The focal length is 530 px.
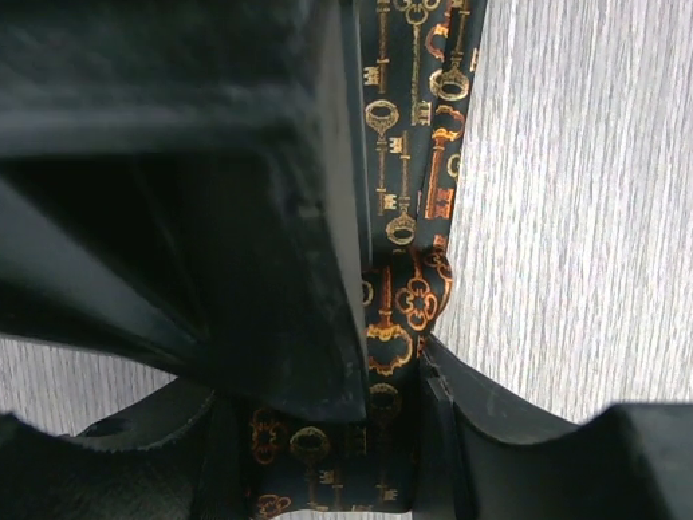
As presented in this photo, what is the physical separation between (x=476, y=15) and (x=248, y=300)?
0.079 meters

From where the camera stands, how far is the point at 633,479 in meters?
0.037

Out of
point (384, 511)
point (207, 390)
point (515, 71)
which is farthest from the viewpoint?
point (515, 71)

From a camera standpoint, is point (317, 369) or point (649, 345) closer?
point (317, 369)

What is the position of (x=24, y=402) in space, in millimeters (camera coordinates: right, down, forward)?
(-95, 42, 153)

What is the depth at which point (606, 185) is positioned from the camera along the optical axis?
5.74 inches

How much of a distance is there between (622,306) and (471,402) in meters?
0.092

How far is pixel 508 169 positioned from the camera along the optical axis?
0.473 ft

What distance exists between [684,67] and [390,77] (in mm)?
91

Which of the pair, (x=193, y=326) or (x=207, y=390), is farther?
(x=207, y=390)

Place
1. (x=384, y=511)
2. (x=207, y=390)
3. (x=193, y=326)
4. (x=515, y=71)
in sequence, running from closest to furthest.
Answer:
(x=193, y=326)
(x=207, y=390)
(x=384, y=511)
(x=515, y=71)

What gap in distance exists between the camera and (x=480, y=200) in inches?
5.73

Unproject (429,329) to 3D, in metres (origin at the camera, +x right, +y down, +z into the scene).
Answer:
(0.018, 0.015, 0.115)

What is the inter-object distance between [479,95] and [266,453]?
0.339 ft

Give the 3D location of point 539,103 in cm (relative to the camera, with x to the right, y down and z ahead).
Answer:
(5.2, -4.2, 14.1)

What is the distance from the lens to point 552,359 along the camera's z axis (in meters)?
0.156

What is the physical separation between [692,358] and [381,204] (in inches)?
4.54

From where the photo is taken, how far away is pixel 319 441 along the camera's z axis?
10.8cm

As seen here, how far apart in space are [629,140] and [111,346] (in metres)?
0.139

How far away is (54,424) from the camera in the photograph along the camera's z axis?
155 millimetres

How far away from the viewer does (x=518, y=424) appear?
7.4 cm

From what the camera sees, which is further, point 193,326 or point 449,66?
point 449,66

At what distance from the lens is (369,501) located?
113mm
